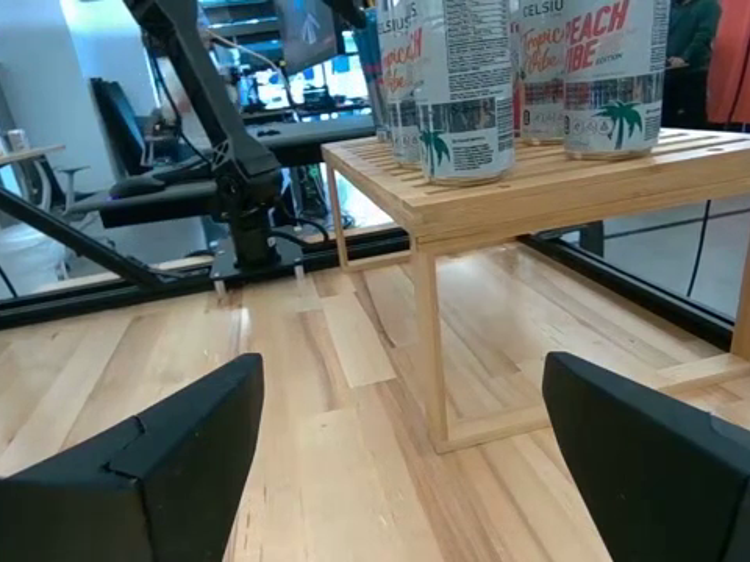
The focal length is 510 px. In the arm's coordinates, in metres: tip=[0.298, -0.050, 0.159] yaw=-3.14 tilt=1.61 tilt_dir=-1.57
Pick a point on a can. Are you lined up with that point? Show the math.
Can: at (617, 28)
Where the gripper would land if lowered straight down: below the picture
Offset right in the picture: about 0.144 m
Offset up in the picture: about 0.218 m
Picture right, in the arm's axes = (cos(yaw), sin(yaw)) = (cos(-3.14), sin(-3.14)) = (-1.000, -0.002)
Picture up, in the arm's axes = (-sin(yaw), cos(yaw)) = (0.002, -1.000)
Move = offset right * picture right + offset up * picture up = 0.144 * (-1.000, -0.002) + 0.218 * (0.002, -1.000) = (-0.144, -0.218) m
Target = tip + move = (0.298, -0.050) + (-0.144, -0.218) = (0.154, -0.268) m
Distance to move = sqrt((-0.144)^2 + (-0.218)^2) = 0.261 m
Lined up (within 0.02 m)? 0.261 >= 0.02, so no
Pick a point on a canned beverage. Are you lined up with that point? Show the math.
Canned beverage: at (541, 32)
Where the gripper would land if lowered straight down: below the picture
Offset right in the picture: about 0.132 m
Offset up in the picture: about 0.312 m
Picture right, in the arm's axes = (cos(yaw), sin(yaw)) = (cos(-3.14), sin(-3.14)) = (-1.000, -0.002)
Picture up, in the arm's axes = (-sin(yaw), cos(yaw)) = (0.002, -1.000)
Move = offset right * picture right + offset up * picture up = 0.132 * (-1.000, -0.002) + 0.312 * (0.002, -1.000) = (-0.131, -0.312) m
Target = tip + move = (0.298, -0.050) + (-0.131, -0.312) = (0.167, -0.362) m
Distance to move = sqrt((-0.131)^2 + (-0.312)^2) = 0.338 m
Lined up (within 0.02 m)? 0.338 >= 0.02, so no
